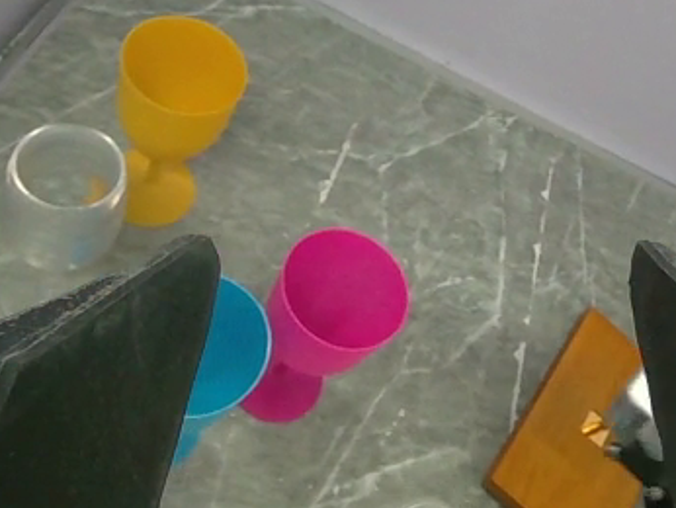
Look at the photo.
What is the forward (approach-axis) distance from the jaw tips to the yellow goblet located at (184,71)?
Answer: 31.9 cm
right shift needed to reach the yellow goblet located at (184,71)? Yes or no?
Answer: No
